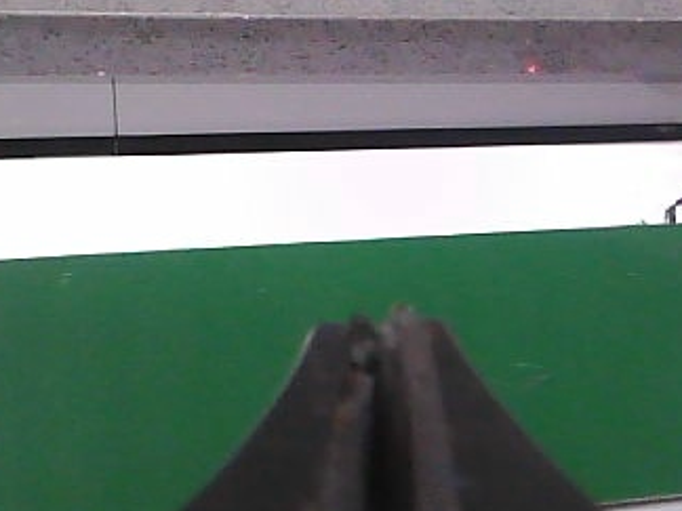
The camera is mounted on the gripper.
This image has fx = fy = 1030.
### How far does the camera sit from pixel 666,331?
44 cm

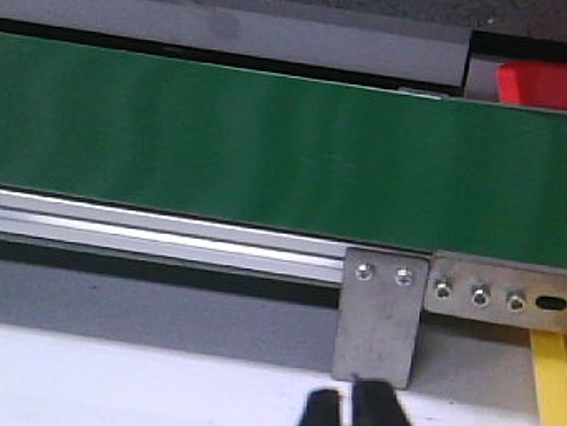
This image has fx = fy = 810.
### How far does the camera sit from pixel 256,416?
33 cm

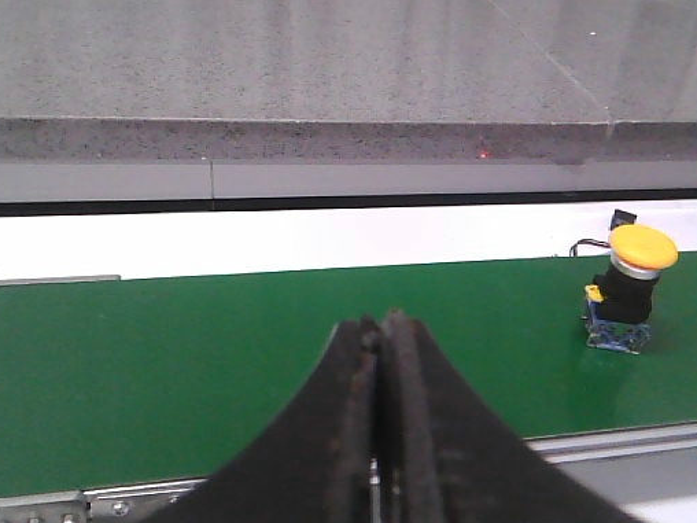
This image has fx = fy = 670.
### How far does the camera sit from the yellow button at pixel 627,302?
40 cm

